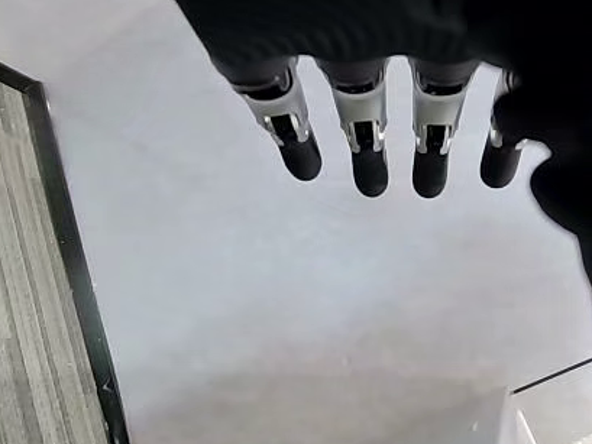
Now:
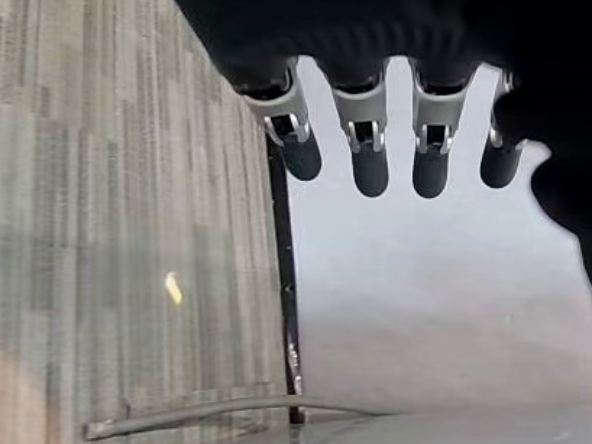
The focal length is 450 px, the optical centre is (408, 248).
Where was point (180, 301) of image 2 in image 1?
out of view
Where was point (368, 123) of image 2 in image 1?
on the gripper
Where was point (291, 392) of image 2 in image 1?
out of view
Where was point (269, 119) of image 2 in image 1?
on the gripper
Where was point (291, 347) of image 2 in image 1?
out of view
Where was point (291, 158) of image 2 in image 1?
on the gripper
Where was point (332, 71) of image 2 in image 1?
on the gripper
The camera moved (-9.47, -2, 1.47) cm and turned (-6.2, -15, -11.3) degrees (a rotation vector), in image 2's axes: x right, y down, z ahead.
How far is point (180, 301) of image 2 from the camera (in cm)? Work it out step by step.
Same point in image 1: out of view, so can't triangulate
Depth: about 75.4 cm
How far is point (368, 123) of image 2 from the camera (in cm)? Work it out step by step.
Same point in image 1: it moves with the camera, so can't triangulate
Depth: about 15.3 cm
